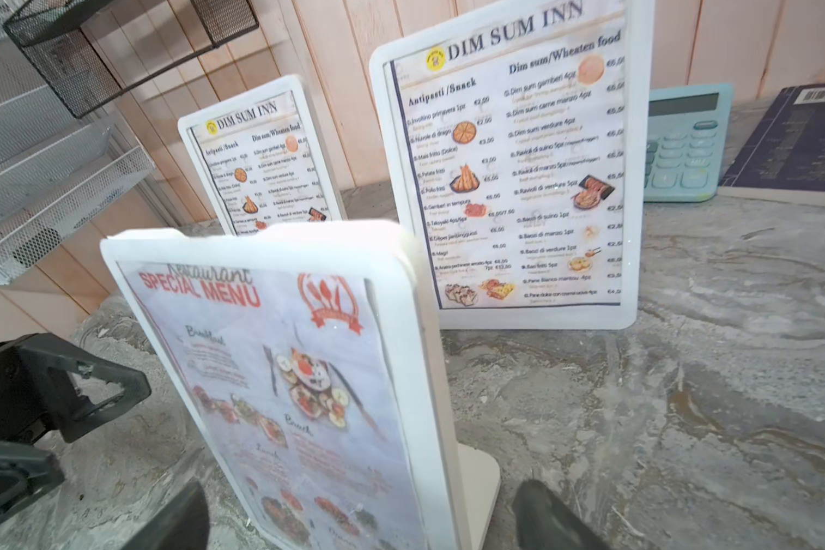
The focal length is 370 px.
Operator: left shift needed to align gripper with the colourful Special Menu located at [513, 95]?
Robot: no
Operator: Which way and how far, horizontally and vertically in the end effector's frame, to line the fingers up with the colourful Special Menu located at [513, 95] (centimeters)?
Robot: Right by 9.7cm, then up by 9.0cm.
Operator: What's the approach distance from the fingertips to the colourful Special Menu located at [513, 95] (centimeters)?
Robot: Approximately 21.6cm.
